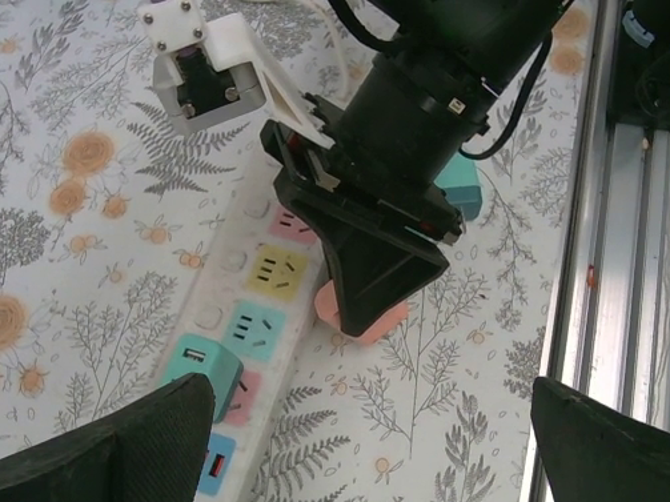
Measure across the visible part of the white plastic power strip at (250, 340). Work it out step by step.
Real size ≈ 8.1 cm
Opposite edges: (180, 315), (296, 357)
Size in pixels = √((296 − 180)² + (357 − 315)²) = 123 px
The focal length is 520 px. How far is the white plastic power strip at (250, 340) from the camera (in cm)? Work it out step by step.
Distance from the camera = focal length × real size ÷ size in pixels = 520 × 8.1 ÷ 123 = 34.2 cm
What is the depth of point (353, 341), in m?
0.36
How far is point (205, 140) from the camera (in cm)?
41.3
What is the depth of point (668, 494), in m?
0.08
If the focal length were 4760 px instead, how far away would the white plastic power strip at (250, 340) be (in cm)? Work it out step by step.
Distance from the camera = focal length × real size ÷ size in pixels = 4760 × 8.1 ÷ 123 = 313.5 cm
